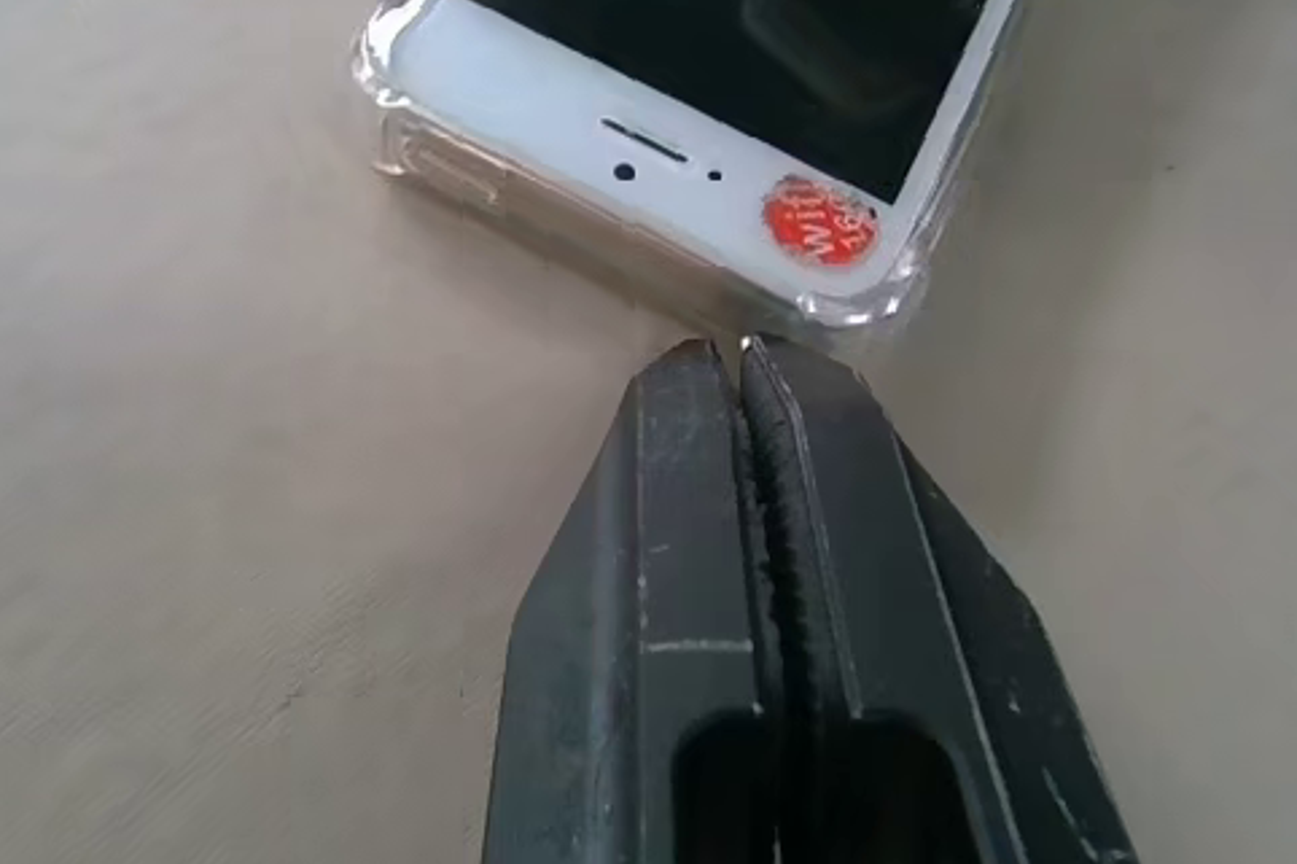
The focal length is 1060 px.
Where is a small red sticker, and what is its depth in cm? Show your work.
Location: (819, 222)
Opposite edges: (765, 198), (871, 251)
Size in pixels = √((871 − 765)² + (251 − 198)²) = 119 px
Real size ≈ 1.2 cm
Depth = focal length × real size / size in pixels = 1060 × 1.2 / 119 = 10.7 cm
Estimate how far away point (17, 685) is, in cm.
8.3
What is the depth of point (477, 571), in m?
0.092
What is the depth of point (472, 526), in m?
0.094
